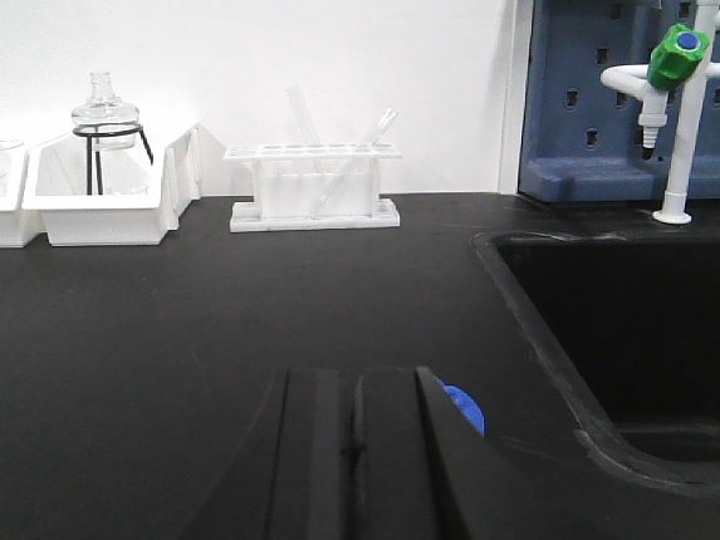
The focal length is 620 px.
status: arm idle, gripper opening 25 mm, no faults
**Question:** depth of the point at x=11, y=230
**Answer:** Maybe 72.6 cm.

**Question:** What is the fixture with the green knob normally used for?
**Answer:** It's a tap, used for turning a flow of water on and off.

**Question:** Tell me the distance from the viewpoint to the recessed black sink basin at x=654, y=325.
**Answer:** It's about 78.2 cm away.

**Question:** Going by depth from the camera, is the point at x=279, y=535 the nearer one relative to the point at x=623, y=38? True or false?
**Answer:** true

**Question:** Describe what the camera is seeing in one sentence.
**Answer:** A black lab bench with a sink and tap on the right, white trays and a white rack along the back, and a small blue object partly hidden behind the dark gripper.

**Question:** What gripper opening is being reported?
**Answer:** 25 mm

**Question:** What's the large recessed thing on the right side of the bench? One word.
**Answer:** Sink

